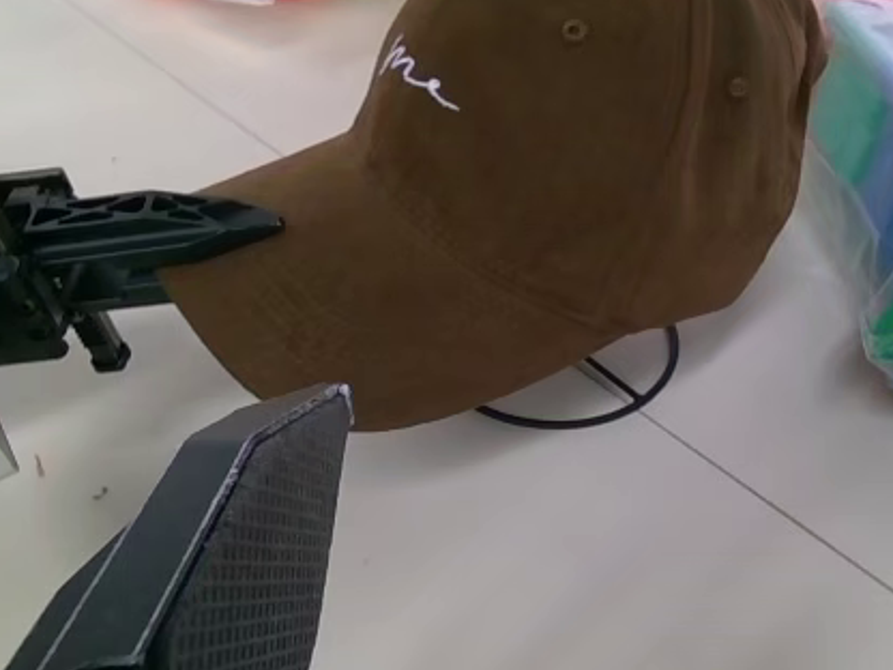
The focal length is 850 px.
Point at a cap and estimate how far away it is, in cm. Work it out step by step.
Position in the image: (561, 175)
Edge pixels: (383, 48), (665, 325)
Apparent size = √((665 - 383)² + (325 - 48)²) = 395 px
Actual size ≈ 13.6 cm
Depth = focal length · actual size / apparent size = 850 · 13.6 / 395 = 29.3 cm
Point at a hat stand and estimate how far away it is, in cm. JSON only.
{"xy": [647, 396], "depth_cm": 38.0}
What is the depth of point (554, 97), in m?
0.264
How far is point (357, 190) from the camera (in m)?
0.277
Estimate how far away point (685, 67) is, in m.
0.266
